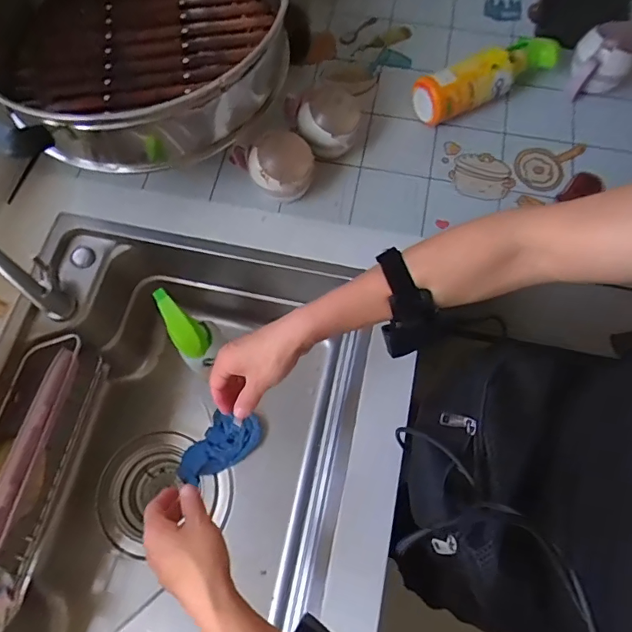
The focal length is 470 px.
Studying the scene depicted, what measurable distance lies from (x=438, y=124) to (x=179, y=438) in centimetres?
63.0

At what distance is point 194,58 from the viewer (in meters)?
0.622

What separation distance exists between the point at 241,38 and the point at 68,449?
602 mm

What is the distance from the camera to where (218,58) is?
0.622 meters

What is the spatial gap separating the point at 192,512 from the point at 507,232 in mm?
361

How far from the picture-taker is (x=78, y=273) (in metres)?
0.652

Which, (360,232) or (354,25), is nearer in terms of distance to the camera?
(360,232)

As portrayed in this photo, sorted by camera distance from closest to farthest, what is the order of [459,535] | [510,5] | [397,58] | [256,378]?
[459,535] < [256,378] < [397,58] < [510,5]

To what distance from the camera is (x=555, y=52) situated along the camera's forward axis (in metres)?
0.698

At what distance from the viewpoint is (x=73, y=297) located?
64.6 cm

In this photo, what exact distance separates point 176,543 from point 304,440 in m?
0.427

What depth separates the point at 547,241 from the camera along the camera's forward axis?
36.0cm

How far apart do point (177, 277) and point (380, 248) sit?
1.032 ft

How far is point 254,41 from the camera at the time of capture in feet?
2.054

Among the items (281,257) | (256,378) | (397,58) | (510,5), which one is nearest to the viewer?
(256,378)

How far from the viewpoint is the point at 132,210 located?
2.276 ft

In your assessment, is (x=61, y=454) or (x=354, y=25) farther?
(x=354, y=25)

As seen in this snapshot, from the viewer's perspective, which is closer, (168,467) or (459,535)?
(459,535)

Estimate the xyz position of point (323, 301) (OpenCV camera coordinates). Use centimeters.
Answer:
(0.7, -1.3, 42.0)

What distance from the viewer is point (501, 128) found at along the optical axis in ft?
2.283

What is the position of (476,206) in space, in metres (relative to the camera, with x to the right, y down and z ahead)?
(0.222, -0.152, 0.653)

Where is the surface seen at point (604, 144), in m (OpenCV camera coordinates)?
(0.418, -0.248, 0.683)

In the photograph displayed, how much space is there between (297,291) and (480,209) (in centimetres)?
27.9
